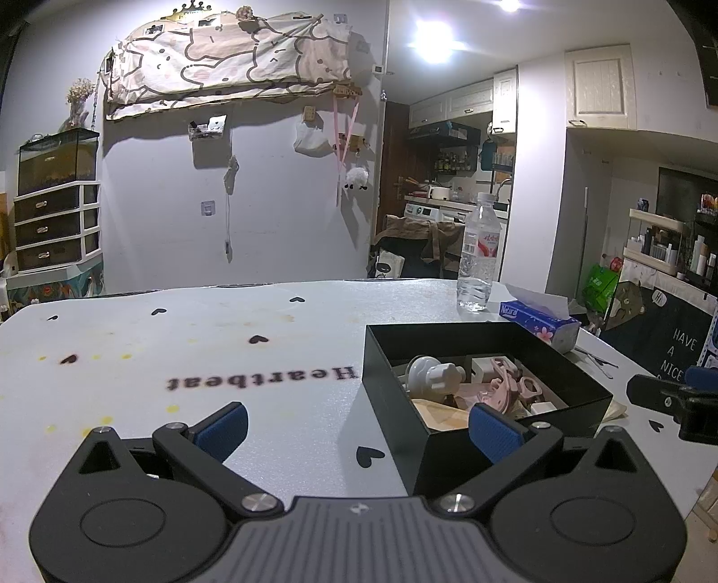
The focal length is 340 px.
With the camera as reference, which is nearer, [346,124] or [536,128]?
[346,124]

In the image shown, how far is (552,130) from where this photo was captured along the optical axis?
139.0 centimetres

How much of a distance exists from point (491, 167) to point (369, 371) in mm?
2885

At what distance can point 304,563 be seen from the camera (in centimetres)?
4.4

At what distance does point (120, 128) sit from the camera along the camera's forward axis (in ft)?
2.751

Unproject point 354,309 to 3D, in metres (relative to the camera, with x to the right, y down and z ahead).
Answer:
(-0.007, -0.030, 0.568)

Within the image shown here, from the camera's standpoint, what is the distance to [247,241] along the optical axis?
3.908ft

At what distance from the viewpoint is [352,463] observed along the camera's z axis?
0.252 metres

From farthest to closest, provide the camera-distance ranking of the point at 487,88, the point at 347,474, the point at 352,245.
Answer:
the point at 487,88 → the point at 352,245 → the point at 347,474

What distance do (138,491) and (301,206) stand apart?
126.1 centimetres

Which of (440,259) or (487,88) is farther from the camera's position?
(487,88)

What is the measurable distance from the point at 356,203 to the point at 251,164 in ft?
1.430

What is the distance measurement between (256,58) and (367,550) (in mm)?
1360

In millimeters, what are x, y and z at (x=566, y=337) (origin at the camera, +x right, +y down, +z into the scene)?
(314, 16, 438)

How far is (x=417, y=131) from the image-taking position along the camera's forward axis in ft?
9.517

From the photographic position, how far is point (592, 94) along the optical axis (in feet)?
3.439

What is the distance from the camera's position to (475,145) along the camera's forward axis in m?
2.679

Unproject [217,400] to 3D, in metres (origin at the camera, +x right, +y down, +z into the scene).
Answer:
(-0.141, 0.074, 0.311)

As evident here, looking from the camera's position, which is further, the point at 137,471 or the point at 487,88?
the point at 487,88

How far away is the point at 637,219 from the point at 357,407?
165.2 centimetres

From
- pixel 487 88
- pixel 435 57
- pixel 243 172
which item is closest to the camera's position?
pixel 243 172

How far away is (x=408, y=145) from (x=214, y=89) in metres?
2.690

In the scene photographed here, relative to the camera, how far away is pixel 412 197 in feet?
9.977
